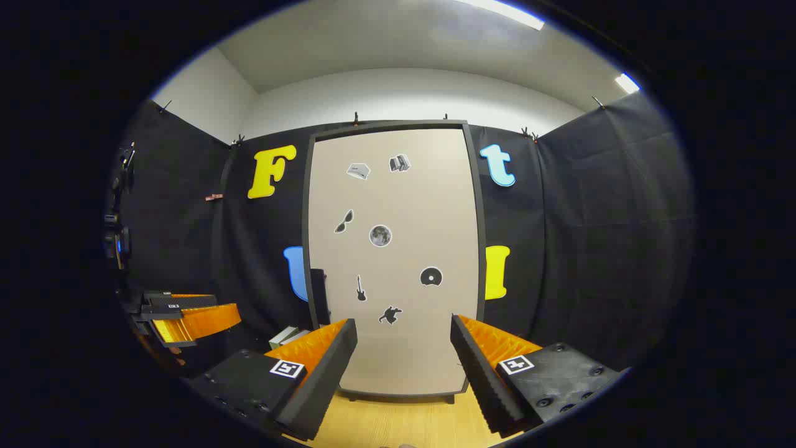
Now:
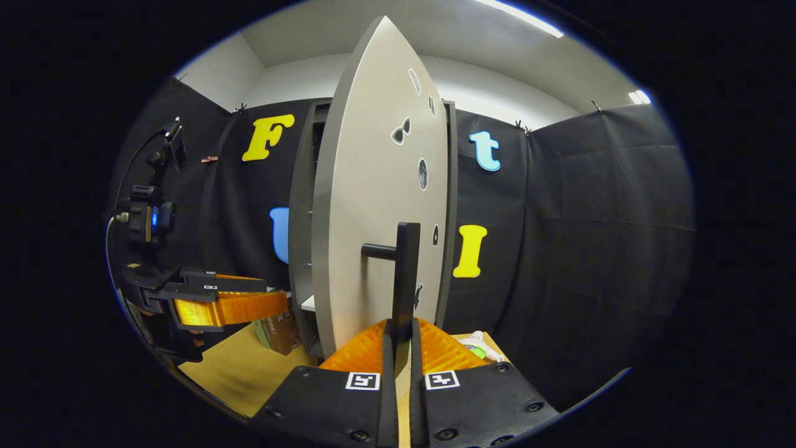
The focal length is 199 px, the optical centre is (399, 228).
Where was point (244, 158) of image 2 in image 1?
[249, 195]
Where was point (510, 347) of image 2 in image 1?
hidden
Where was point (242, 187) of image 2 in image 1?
[252, 226]
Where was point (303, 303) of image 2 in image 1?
hidden
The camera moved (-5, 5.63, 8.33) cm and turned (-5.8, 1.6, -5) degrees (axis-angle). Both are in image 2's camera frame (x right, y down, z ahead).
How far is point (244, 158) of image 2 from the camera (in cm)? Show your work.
In image 1: (249, 195)
Lens distortion: too large to triangulate
Depth ≈ 72.4 cm
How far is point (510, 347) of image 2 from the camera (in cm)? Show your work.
In image 1: hidden, so can't triangulate
Depth ≈ 78.1 cm
